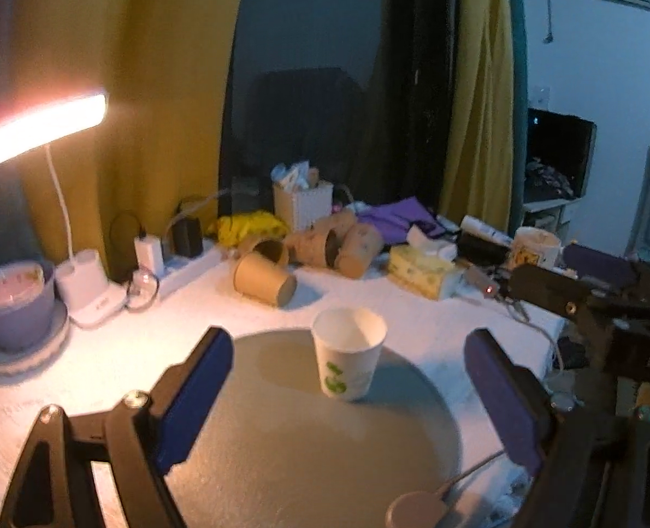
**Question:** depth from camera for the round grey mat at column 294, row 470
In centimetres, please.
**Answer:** approximately 25 centimeters

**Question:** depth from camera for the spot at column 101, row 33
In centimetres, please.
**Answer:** approximately 30 centimeters

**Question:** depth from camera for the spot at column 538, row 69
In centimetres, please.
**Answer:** approximately 152 centimeters

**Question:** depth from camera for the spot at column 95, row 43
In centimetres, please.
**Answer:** approximately 30 centimeters

